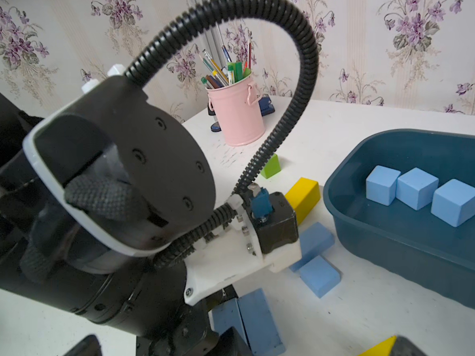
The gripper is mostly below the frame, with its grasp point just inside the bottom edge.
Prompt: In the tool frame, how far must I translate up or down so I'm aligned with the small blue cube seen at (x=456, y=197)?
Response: down by 1.6 in

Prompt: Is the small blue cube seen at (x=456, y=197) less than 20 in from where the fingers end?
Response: yes

